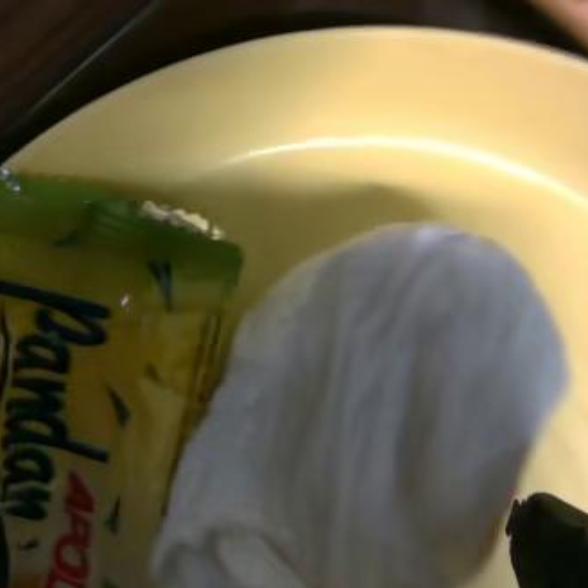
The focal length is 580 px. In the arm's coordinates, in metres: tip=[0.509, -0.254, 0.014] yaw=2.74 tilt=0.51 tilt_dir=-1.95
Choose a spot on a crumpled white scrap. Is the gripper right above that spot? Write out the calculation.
Crumpled white scrap: at (384, 422)
Going straight down, the gripper lands at: (247, 529)
Offset right in the picture ≈ 0.020 m
Offset up in the picture ≈ 0.018 m
Picture right, in the arm's axes = (cos(yaw), sin(yaw)) = (cos(2.74), sin(2.74)) = (-0.920, 0.391)
Picture up, in the arm's axes = (-sin(yaw), cos(yaw)) = (-0.391, -0.920)
Move = offset right · picture right + offset up · picture up = 0.020 · (-0.920, 0.391) + 0.018 · (-0.391, -0.920) = (-0.025, -0.009) m
New position = tip + move = (0.509, -0.254) + (-0.025, -0.009) = (0.484, -0.263) m
Distance to move = √((-0.025)² + (-0.009)²) = 0.027 m
Lined up (within 0.02 m)? 0.027 ≥ 0.02, so no
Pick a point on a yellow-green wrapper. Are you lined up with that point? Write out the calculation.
Yellow-green wrapper: at (61, 404)
Going straight down, the gripper lands at: (247, 529)
Offset right in the picture ≈ -0.029 m
Offset up in the picture ≈ 0.020 m
Picture right, in the arm's axes = (cos(yaw), sin(yaw)) = (cos(2.74), sin(2.74)) = (-0.920, 0.391)
Picture up, in the arm's axes = (-sin(yaw), cos(yaw)) = (-0.391, -0.920)
Move = offset right · picture right + offset up · picture up = -0.029 · (-0.920, 0.391) + 0.020 · (-0.391, -0.920) = (0.019, -0.030) m
New position = tip + move = (0.509, -0.254) + (0.019, -0.030) = (0.528, -0.284) m
Distance to move = √(0.019² + (-0.030)²) = 0.036 m
Lined up (within 0.02 m)? 0.036 ≥ 0.02, so no
